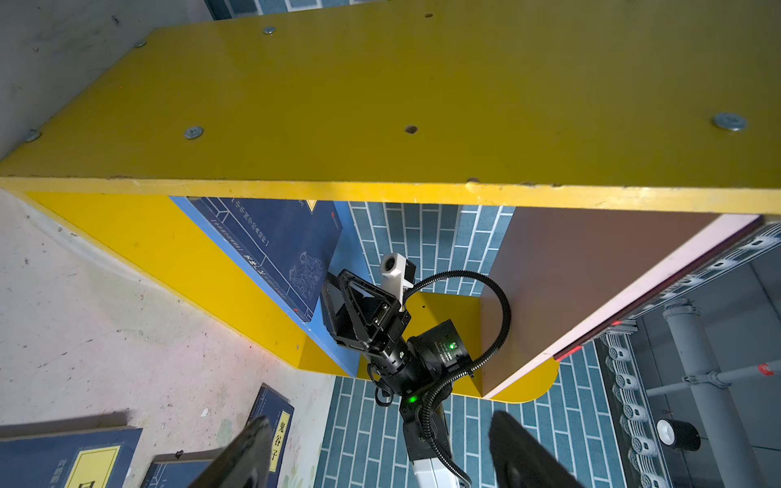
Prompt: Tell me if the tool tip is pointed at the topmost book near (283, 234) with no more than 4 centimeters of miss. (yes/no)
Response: no

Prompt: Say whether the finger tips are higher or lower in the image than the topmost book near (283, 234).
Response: The finger tips are lower in the image.

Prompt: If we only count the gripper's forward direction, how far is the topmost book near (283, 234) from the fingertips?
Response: 167 millimeters from the fingertips.

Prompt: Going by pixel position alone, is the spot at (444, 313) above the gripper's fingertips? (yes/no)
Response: Yes.

